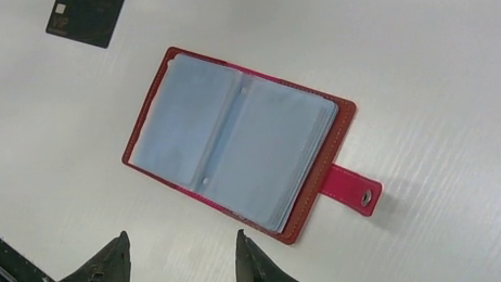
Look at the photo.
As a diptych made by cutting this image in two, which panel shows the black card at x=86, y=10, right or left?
left

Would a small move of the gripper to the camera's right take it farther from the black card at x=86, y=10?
yes

